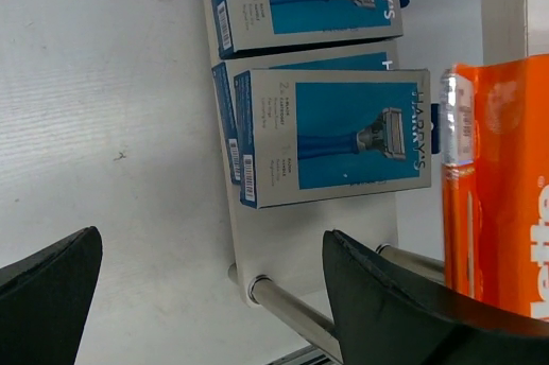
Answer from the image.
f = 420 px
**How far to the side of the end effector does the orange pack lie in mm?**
right: 92 millimetres

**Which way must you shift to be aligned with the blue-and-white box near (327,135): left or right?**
right

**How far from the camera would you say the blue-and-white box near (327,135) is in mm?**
362 millimetres

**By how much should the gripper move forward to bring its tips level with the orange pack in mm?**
21 millimetres

